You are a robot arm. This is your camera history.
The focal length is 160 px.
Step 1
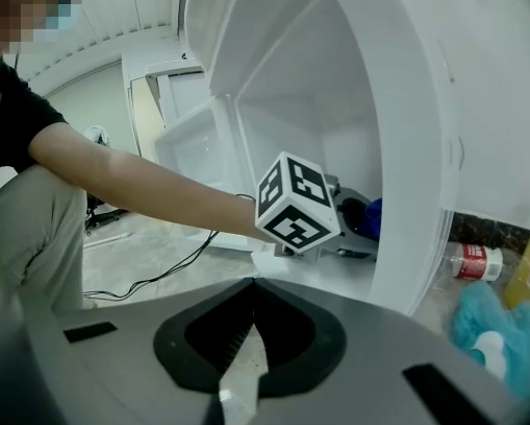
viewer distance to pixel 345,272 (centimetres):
21.9
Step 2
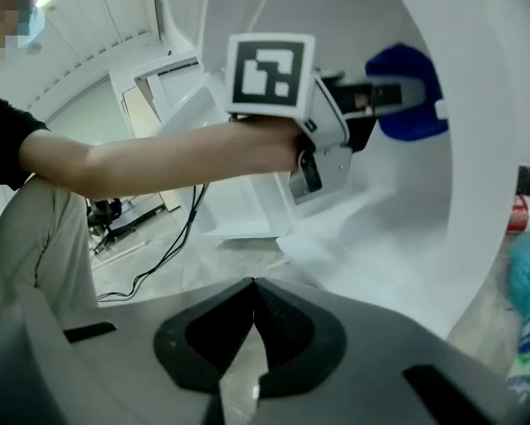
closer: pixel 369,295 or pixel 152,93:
pixel 369,295
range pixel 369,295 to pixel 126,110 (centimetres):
293.6
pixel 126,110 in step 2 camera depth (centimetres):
151.1
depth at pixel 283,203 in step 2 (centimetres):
28.7
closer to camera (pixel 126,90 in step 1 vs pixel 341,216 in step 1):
pixel 341,216 in step 1
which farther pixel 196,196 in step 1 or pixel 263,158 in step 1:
pixel 263,158 in step 1
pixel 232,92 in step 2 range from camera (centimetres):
9.9
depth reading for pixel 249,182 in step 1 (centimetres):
29.5
